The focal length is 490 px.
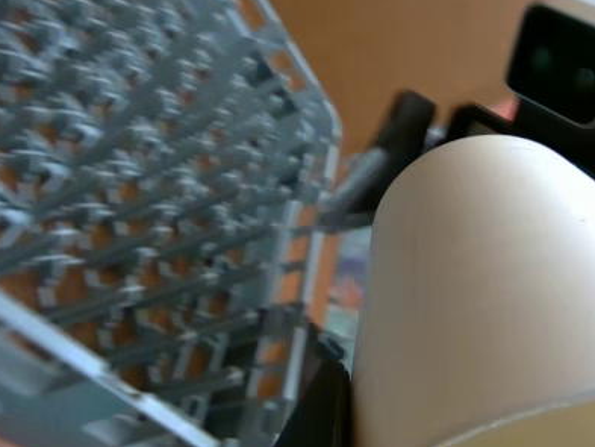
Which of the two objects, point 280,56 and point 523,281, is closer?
point 523,281

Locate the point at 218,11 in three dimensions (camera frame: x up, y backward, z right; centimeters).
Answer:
(25.0, -58.6, -9.1)

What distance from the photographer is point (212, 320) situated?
42.8cm

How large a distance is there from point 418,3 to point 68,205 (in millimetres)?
577

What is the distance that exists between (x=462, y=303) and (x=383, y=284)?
2.1cm

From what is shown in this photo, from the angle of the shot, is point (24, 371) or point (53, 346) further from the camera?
point (24, 371)

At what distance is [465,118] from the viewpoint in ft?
0.740

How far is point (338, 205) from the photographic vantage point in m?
0.188

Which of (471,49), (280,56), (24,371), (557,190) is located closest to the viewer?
(557,190)

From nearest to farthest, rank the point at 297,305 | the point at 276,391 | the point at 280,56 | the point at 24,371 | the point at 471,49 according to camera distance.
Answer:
1. the point at 24,371
2. the point at 276,391
3. the point at 297,305
4. the point at 280,56
5. the point at 471,49

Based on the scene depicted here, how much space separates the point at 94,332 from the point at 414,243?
35.1 centimetres

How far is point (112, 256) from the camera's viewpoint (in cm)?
41.6

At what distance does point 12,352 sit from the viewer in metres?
0.274

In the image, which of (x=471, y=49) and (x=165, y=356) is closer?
(x=165, y=356)

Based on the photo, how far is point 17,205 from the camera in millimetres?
360

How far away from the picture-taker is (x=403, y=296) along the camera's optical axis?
78 mm

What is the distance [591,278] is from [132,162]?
0.438m

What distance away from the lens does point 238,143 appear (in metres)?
0.585

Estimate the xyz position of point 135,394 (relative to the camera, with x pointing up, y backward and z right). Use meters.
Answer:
(-0.094, -0.286, -0.088)

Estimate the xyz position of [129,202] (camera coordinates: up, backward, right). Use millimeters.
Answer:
(19, -442, -142)

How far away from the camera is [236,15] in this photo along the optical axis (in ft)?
1.943

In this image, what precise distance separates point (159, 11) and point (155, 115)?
0.128 metres

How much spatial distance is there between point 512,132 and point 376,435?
0.183m
